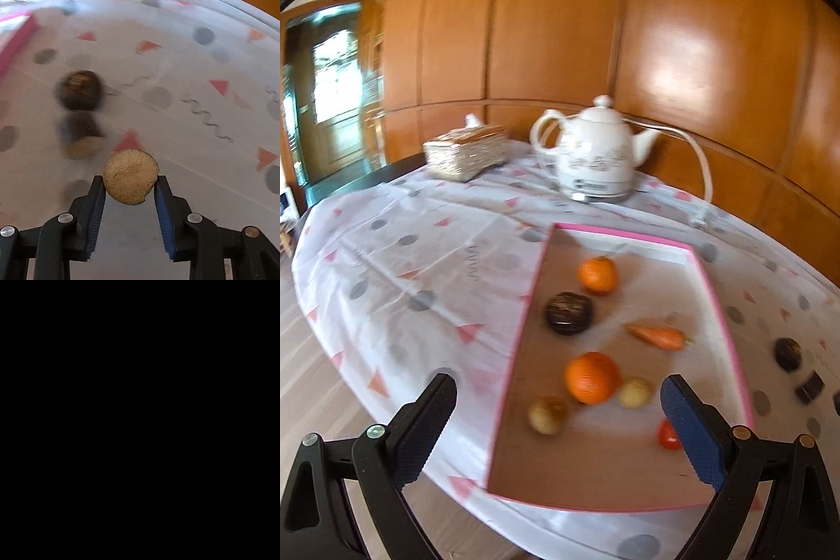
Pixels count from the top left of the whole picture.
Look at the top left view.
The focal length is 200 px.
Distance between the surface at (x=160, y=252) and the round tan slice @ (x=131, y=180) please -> Approximately 7.4 cm.
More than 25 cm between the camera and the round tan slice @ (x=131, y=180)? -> No.
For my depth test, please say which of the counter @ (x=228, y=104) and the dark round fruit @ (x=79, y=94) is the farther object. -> The counter.
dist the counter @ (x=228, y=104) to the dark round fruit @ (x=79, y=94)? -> Approximately 15.6 cm.
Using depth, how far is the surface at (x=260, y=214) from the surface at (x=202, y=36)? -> Approximately 22.8 cm.
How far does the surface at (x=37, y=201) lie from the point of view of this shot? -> Approximately 14.7 cm.
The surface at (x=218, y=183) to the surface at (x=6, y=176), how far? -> Approximately 19.7 cm.
